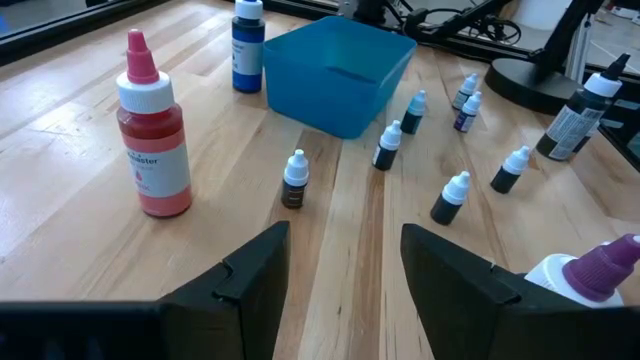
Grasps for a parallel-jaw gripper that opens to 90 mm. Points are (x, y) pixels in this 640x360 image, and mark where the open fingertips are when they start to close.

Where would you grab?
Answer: [[425, 198], [468, 211]]

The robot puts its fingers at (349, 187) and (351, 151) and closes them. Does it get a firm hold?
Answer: No

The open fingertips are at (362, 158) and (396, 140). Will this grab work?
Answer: Yes

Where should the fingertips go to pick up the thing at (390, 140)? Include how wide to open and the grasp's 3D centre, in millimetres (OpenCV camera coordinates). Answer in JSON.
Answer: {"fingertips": [[358, 146], [412, 156]], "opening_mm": 52, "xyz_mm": [59, -29, 301]}

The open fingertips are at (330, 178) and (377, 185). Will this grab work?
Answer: No

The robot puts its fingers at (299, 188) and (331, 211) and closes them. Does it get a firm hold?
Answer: No

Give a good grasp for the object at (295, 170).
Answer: [[268, 184], [319, 192]]

